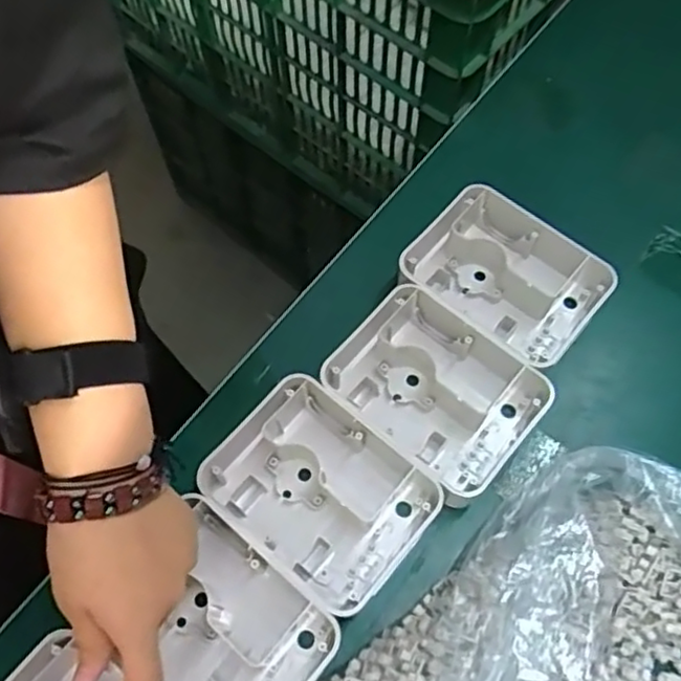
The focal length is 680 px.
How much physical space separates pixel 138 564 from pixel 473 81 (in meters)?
0.527

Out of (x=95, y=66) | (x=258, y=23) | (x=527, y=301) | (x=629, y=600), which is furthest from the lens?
(x=258, y=23)

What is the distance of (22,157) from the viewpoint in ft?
0.960

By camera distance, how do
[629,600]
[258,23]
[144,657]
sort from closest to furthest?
[144,657] → [629,600] → [258,23]

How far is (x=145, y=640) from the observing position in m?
0.338

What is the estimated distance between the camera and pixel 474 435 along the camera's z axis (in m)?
0.453

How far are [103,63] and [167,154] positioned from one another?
1.098 meters

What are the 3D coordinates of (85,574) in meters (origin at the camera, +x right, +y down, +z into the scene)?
(-0.121, 0.111, 0.324)

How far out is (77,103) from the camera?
0.977 ft

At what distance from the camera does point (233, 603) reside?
1.370 feet

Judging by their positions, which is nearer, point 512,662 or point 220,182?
point 512,662

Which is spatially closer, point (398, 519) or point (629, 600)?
point (629, 600)

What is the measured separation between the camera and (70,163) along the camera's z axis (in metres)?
0.306

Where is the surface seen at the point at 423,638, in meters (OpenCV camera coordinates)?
(0.046, 0.164, 0.377)

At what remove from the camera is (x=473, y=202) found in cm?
49.8

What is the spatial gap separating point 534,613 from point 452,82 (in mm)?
487

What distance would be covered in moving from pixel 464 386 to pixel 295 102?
530mm

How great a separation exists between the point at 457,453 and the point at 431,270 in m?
0.137

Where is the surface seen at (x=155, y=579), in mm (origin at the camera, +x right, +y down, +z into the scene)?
(-93, 120, 343)

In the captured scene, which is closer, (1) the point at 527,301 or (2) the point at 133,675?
(2) the point at 133,675

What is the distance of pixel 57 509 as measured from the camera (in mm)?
313

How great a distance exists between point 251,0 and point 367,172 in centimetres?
23.6

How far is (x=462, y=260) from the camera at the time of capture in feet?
1.655
